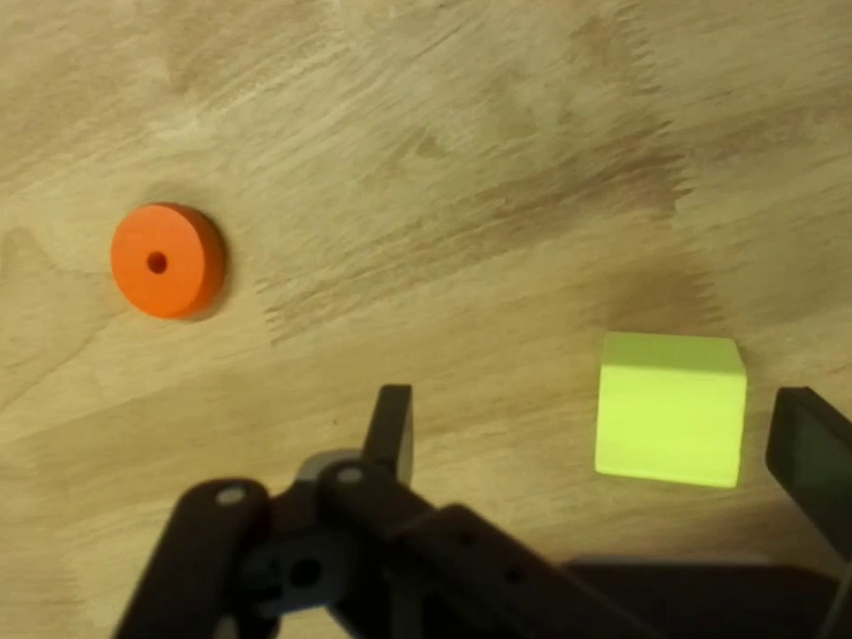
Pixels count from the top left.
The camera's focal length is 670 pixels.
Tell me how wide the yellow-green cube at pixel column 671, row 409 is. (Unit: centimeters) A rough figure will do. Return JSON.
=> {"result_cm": 3}
